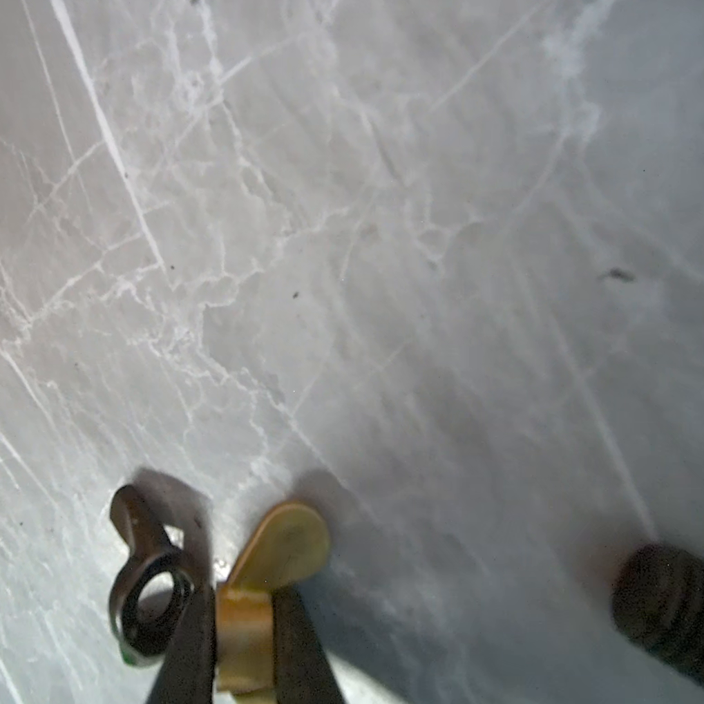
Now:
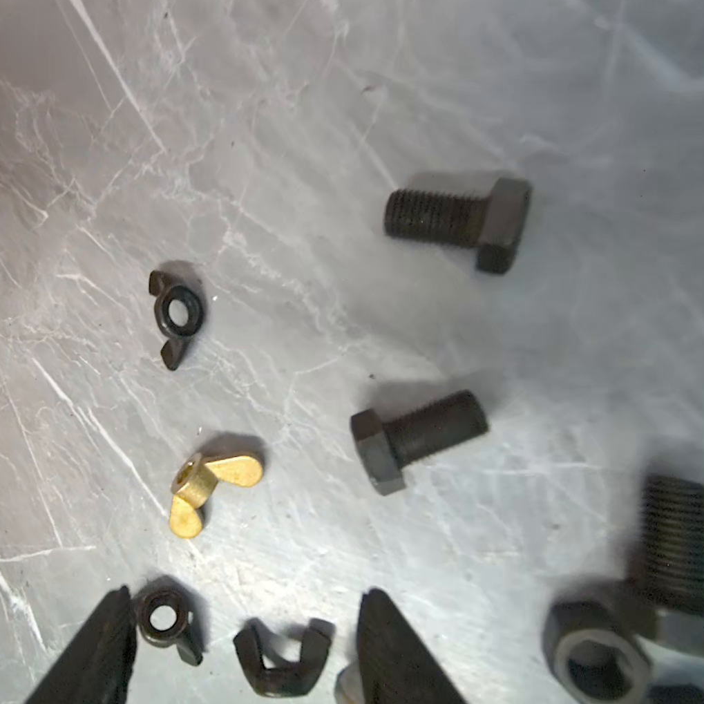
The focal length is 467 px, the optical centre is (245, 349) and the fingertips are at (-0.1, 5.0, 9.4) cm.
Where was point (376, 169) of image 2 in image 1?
[601, 452]
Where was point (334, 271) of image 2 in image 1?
[464, 610]
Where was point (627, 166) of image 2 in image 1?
out of view
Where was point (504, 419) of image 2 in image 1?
out of view
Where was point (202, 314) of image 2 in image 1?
[196, 596]
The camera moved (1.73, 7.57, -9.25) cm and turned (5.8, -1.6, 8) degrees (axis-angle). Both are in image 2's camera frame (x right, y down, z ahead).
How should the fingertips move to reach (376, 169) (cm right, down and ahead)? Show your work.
In image 1: (601, 452)
Lens distortion: small
Without the rotation = (601, 452) rotated by (-5.8, 1.6, -8) degrees = (645, 451)
Disparity in y = 451 - 169 = 282 px
Pixels from centre = 451 - 349 = 102 px
Depth = (focal length × move down - pixels from centre × move ahead) / disparity = (467 × 7.57 - 102 × (-9.25)) / 282 = (3535.19 - (-943.5)) / 282 = 4478.69 / 282 = 15.9 cm
Right of the camera ≈ 4.5 cm
Down from the camera ≈ -5.7 cm
From the fingertips = (right, down, depth) - fingertips = (4.5, -5.7, 15.9) - (-0.1, 5.0, 9.4) = (4.6, -10.7, 6.5) cm
Is that point where the fingertips would close? no
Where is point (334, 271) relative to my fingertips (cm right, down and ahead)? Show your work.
In image 1: (464, 610)
Lens distortion: small
Without the rotation = (464, 610) rotated by (-5.8, 1.6, -8) degrees = (535, 643)
Disparity in y = 643 - 271 = 372 px
Pixels from centre = 643 - 349 = 294 px
Depth = (focal length × move down - pixels from centre × move ahead) / disparity = (467 × 7.57 - 294 × (-9.25)) / 372 = (3535.19 - (-2719.5)) / 372 = 6254.69 / 372 = 16.8 cm
Right of the camera ≈ 3.2 cm
Down from the camera ≈ -2.6 cm
From the fingertips = (right, down, depth) - fingertips = (3.2, -2.6, 16.8) - (-0.1, 5.0, 9.4) = (3.3, -7.6, 7.4) cm
Is that point where the fingertips would close? no
